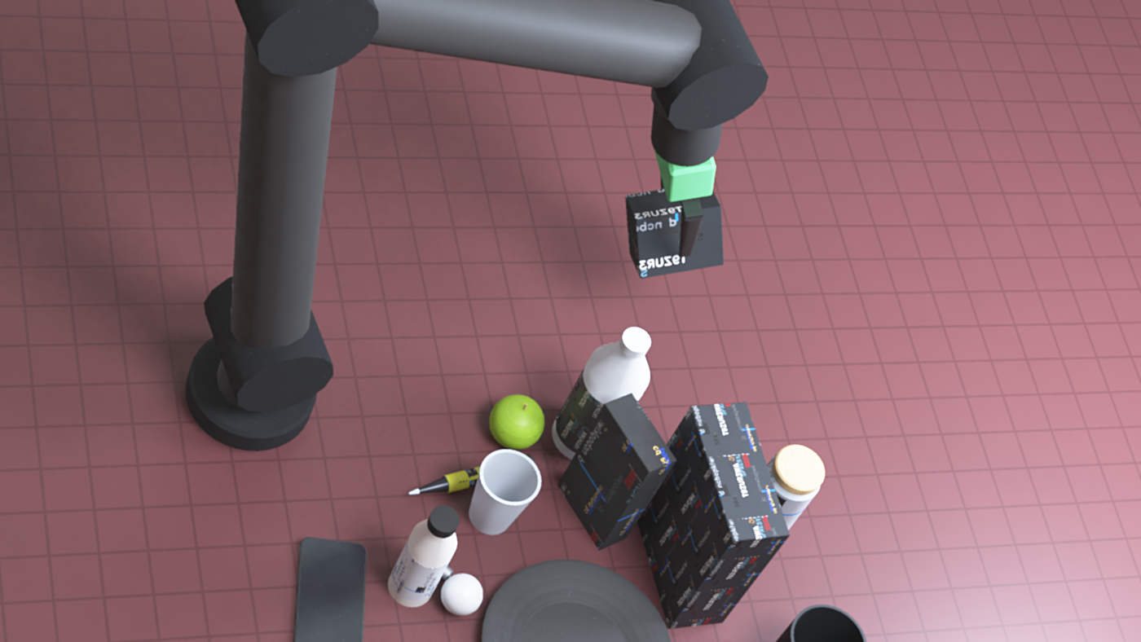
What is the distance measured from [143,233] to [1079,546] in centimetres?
112.1

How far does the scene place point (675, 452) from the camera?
244.2cm

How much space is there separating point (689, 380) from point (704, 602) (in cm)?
32.0

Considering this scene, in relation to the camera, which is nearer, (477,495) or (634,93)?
(477,495)

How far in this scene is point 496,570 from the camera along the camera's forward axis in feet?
8.087

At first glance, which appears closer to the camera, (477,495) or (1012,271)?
(477,495)

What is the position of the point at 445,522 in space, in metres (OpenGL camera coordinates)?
(-0.123, -0.198, -2.304)

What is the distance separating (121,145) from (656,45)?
0.748 m

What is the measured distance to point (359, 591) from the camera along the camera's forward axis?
239.6cm

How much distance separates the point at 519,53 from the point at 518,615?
660mm

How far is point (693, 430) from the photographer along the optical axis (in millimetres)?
2395

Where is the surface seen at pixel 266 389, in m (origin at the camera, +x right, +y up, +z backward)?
(-0.307, -0.069, -2.368)

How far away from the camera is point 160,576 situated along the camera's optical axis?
2.351 meters

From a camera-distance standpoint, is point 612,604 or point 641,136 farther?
point 641,136

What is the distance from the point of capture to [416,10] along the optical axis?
76.80 inches

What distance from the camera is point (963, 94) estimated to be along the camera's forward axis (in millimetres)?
3050

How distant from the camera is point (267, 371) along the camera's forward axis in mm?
2336
